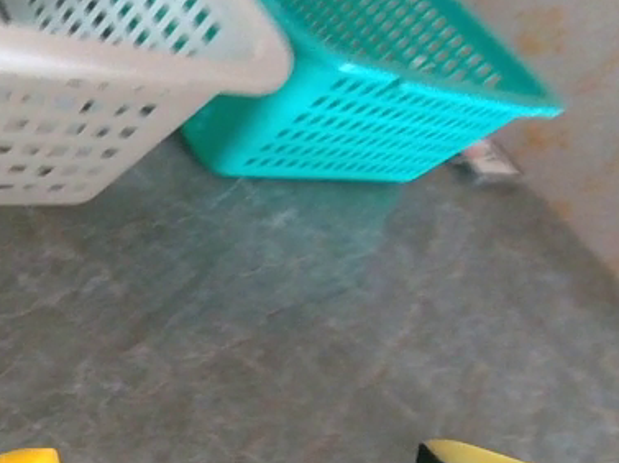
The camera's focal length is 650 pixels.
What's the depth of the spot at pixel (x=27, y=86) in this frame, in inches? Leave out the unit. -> 6.8
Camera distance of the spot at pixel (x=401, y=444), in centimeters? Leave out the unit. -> 29.6
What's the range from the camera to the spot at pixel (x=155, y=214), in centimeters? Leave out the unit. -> 30.1
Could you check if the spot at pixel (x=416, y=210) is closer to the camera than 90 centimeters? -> yep
